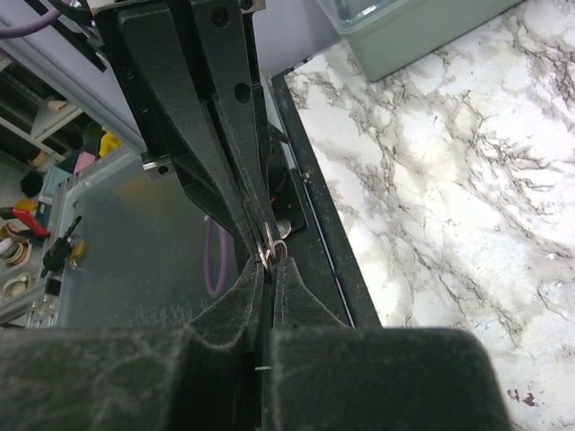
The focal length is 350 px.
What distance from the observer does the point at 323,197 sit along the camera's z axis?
489mm

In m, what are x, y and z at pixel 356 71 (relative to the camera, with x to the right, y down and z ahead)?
(0.108, -0.240, 0.574)

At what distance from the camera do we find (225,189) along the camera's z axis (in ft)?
0.532

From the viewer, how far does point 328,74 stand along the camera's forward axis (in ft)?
1.972

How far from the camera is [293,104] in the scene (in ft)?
2.000

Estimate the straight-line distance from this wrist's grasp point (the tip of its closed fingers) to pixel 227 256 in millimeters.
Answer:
373

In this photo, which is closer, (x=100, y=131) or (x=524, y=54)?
(x=524, y=54)

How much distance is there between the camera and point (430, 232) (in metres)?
0.396

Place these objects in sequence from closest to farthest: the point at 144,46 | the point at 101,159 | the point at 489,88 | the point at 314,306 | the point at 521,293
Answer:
1. the point at 314,306
2. the point at 144,46
3. the point at 521,293
4. the point at 489,88
5. the point at 101,159

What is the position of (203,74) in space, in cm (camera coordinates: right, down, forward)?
(-4.0, -6.6, 16.1)

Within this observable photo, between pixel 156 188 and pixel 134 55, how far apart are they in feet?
1.821

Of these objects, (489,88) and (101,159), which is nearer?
(489,88)

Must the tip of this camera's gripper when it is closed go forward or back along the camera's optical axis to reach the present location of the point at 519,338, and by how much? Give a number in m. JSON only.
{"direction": "forward", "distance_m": 0.165}

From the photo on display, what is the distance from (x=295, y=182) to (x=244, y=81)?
359 millimetres

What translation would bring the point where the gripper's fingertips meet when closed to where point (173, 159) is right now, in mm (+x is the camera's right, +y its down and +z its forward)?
(-59, -52, 45)

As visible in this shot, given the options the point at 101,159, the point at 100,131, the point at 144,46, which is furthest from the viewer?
the point at 100,131

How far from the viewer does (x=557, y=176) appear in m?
0.362

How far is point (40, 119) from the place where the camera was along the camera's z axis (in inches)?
90.38

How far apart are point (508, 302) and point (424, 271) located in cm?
8.2

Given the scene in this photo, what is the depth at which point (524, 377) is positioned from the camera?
0.985ft

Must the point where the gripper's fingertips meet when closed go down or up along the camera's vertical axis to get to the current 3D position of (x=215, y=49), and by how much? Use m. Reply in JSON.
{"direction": "up", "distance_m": 0.094}

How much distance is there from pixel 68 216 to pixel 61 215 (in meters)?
0.032

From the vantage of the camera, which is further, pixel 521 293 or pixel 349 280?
pixel 349 280

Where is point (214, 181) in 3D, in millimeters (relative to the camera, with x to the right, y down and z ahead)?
(-35, -17, 163)

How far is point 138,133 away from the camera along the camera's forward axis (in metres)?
0.718

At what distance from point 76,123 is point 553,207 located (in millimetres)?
2818
